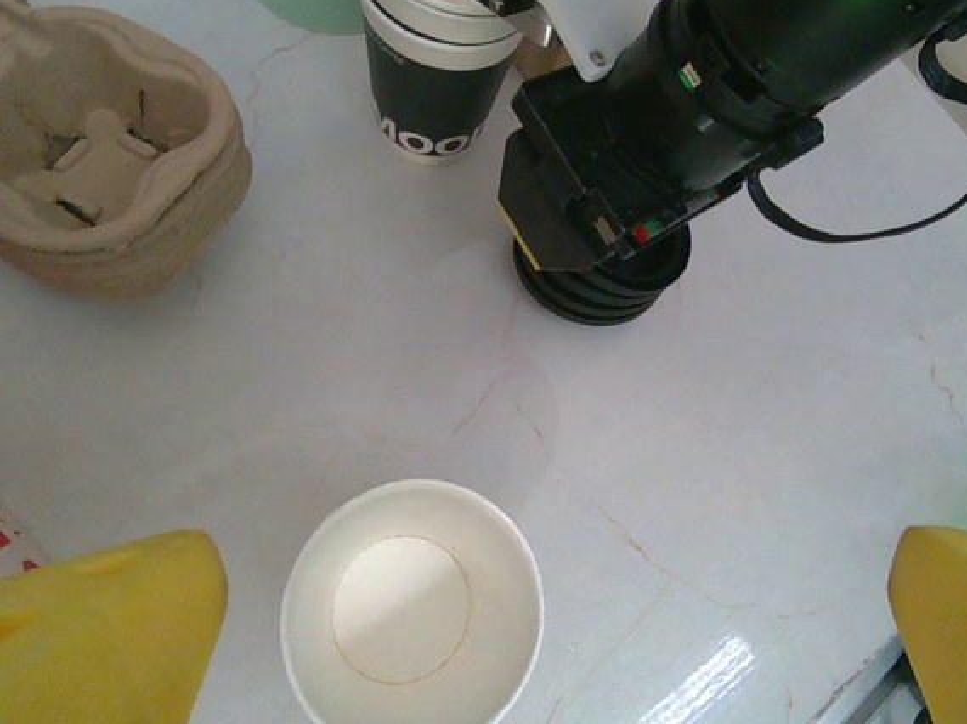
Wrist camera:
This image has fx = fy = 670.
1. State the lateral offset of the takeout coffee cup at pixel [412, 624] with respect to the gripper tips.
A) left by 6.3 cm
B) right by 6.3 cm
A) left by 6.3 cm
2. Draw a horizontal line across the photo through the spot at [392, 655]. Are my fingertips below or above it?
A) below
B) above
B) above
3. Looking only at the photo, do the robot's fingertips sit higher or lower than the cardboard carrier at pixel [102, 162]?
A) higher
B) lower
B) lower
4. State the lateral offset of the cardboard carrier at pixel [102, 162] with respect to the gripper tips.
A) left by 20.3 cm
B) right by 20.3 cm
A) left by 20.3 cm
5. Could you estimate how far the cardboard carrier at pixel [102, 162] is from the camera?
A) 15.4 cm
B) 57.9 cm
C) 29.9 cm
C) 29.9 cm
